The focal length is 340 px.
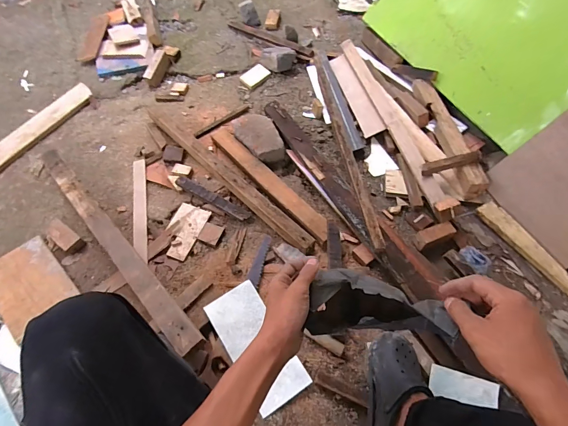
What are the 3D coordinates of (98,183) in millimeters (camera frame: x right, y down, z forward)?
(-624, -100, 1130)

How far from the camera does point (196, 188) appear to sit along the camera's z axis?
1.069 m

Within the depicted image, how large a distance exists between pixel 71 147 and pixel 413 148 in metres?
1.201

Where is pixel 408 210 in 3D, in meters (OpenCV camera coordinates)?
(0.375, -0.007, 1.012)

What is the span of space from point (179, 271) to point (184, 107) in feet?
2.293

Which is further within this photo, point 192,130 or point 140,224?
point 192,130

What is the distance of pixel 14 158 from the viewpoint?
1.210 meters

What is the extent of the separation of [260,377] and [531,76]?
3.814 ft

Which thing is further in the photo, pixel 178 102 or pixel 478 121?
pixel 178 102

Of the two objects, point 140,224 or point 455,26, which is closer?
point 140,224

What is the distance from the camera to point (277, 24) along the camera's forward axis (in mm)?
1661

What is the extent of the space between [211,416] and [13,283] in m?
0.894

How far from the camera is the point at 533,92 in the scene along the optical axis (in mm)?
1013

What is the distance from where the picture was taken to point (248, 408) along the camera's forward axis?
13.82 inches

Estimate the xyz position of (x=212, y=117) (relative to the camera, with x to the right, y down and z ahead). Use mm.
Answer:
(-278, -368, 1298)

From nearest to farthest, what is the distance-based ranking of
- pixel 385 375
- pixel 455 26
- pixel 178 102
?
pixel 385 375, pixel 455 26, pixel 178 102

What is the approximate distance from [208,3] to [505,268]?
188.2 centimetres

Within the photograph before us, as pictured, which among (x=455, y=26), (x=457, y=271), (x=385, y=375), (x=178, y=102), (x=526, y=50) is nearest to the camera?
(x=385, y=375)

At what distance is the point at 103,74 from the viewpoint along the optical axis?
1487 millimetres

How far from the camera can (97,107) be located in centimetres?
136.5

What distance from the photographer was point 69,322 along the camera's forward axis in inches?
13.88

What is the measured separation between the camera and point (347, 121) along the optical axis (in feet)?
3.895

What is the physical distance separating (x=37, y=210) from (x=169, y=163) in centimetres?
43.6
